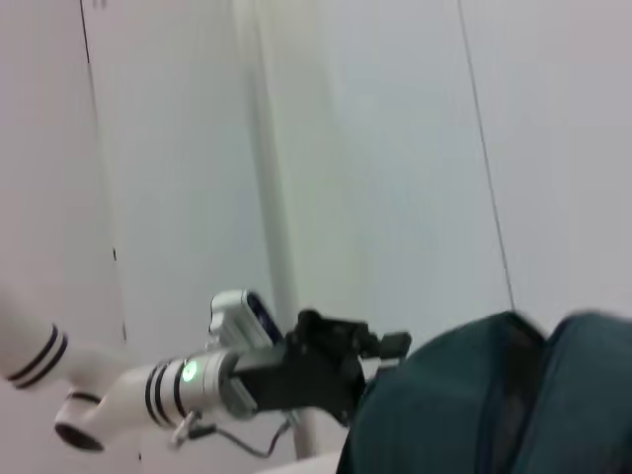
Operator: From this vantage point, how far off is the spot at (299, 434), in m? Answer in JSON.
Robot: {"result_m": 1.436}
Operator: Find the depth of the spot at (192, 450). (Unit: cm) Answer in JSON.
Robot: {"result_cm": 151.6}
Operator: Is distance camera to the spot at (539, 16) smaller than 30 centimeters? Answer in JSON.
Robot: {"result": false}
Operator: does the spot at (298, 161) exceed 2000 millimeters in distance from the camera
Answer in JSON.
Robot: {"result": false}
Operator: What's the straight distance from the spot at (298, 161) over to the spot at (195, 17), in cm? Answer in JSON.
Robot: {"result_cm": 48.0}
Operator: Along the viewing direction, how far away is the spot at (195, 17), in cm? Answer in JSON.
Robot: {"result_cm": 141.0}
